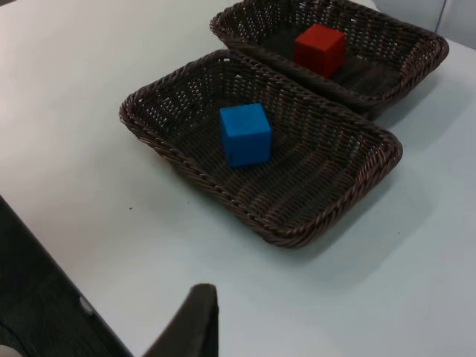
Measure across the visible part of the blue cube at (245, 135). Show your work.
Actual size ≈ 7.0 cm
Edges: (241, 105), (250, 165)
Apparent size = sqrt((250 - 241)^2 + (165 - 105)^2) = 61 px
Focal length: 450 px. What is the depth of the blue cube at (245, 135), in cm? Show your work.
Depth = focal length * actual size / apparent size = 450 * 7.0 / 61 = 51.6 cm
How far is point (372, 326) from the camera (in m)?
0.413
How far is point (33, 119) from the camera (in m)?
0.619
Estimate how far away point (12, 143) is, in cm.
58.9
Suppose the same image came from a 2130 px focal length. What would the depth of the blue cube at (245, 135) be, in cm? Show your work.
Depth = focal length * actual size / apparent size = 2130 * 7.0 / 61 = 244.4 cm
